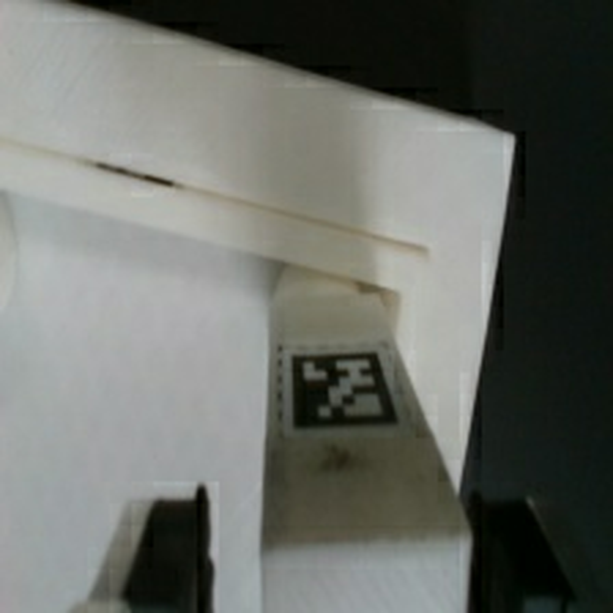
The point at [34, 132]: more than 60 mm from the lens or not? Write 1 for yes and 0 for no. 1
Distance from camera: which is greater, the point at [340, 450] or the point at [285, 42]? The point at [285, 42]
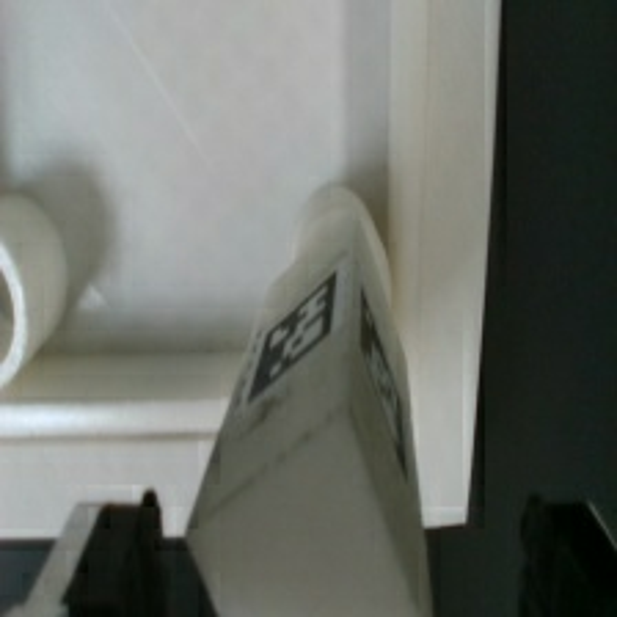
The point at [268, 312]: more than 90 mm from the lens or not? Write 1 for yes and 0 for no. 1
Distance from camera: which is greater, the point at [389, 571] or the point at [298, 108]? The point at [298, 108]
